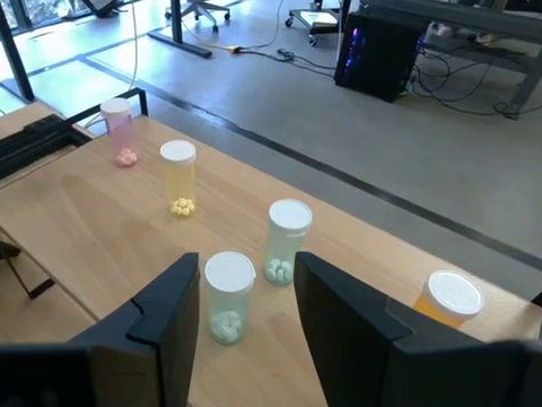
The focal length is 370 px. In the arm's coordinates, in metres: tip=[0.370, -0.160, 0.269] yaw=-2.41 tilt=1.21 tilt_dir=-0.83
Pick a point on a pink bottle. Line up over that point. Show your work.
Pink bottle: pixel (116, 106)
Going straight down, the gripper lands: below the image
Error right in the image ≈ -0.101 m
Error up in the image ≈ 0.226 m
Image right, in the arm's axes = (cos(yaw), sin(yaw)) = (cos(-2.41), sin(-2.41)) = (-0.744, -0.668)
Image up, in the arm's axes = (-sin(yaw), cos(yaw)) = (0.668, -0.744)
Move = error right · image right + error up · image up = -0.101 · (-0.744, -0.668) + 0.226 · (0.668, -0.744) = (0.226, -0.101) m
Goal = tip + move = (0.370, -0.160) + (0.226, -0.101) = (0.596, -0.261) m
Length of the move = √(0.226² + (-0.101)²) = 0.248 m
Lined up already (within 0.02 m)? 0.248 ≥ 0.02, so no
